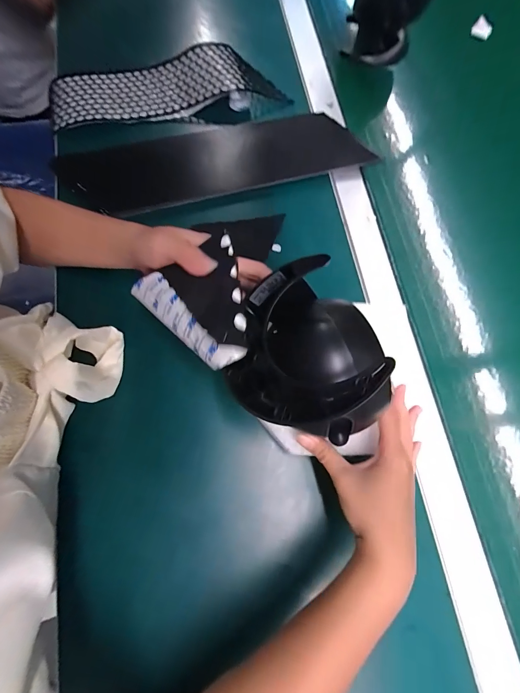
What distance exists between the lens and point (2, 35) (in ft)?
1.984

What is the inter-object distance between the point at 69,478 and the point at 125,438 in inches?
2.28

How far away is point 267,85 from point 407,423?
51.0 centimetres

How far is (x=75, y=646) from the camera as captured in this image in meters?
0.257

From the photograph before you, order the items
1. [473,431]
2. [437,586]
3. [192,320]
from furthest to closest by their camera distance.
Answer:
[473,431] > [437,586] > [192,320]

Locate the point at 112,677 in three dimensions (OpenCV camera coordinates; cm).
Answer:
(-11.5, 25.9, 25.3)

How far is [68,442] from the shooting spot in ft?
1.029

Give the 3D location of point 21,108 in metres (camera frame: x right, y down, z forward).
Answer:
(-0.540, -0.540, 0.732)

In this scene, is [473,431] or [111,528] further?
[473,431]

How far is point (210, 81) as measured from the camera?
0.453 meters

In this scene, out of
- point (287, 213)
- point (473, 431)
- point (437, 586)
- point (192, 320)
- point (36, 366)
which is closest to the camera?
point (192, 320)

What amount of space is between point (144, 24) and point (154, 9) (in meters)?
0.031

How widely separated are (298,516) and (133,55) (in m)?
0.876

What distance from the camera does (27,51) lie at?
61.9 cm

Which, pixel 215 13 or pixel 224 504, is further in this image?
pixel 215 13

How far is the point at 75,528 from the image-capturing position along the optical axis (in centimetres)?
28.8

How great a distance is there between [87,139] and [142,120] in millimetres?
78

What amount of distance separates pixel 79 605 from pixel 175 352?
23.6 centimetres

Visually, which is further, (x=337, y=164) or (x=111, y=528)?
(x=337, y=164)

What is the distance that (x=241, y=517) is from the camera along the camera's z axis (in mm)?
320

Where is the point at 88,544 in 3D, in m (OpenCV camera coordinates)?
(-0.152, 0.176, 0.286)

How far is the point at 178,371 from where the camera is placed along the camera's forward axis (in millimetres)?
362

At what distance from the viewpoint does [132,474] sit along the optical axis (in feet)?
1.060
